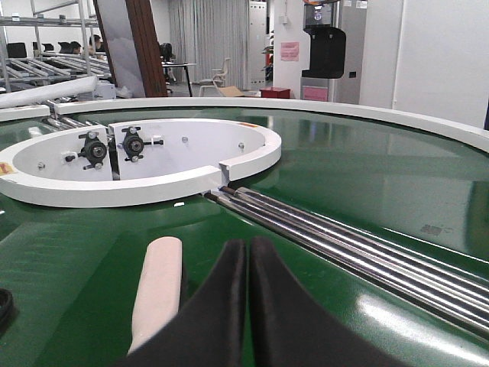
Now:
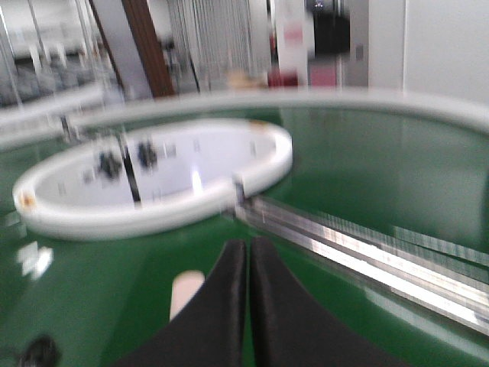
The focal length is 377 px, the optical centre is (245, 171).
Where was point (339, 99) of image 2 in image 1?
[330, 110]
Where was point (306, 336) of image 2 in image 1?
on the gripper
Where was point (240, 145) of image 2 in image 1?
[228, 141]
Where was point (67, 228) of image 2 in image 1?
[42, 193]
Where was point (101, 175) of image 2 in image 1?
[83, 155]
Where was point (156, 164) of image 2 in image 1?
[141, 151]
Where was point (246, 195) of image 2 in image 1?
[231, 180]
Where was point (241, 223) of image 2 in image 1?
[223, 205]
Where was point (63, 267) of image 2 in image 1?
[33, 229]
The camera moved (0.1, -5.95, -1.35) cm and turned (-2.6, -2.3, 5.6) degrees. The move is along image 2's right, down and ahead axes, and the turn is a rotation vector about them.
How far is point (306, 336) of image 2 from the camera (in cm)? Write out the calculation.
Match in image 1: it moves with the camera, so can't triangulate
Depth by eye: about 7.1 cm
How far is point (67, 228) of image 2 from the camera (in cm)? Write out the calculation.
Match in image 1: (42, 193)
Lens distortion: small
With the camera's turn undone = (42, 193) rotated by (2.6, 2.3, -5.6) degrees = (64, 194)
Parallax in y = 194 - 228 = -34 px
Pixels from centre = 194 - 171 = 23 px
Depth = (focal length * move down - pixels from centre * move ahead) / parallax = (377 * (-5.95) - 23 * (-1.35)) / (-34) = (-2243.15 - (-31.05)) / (-34) = -2212.1 / (-34) = 65.1 cm
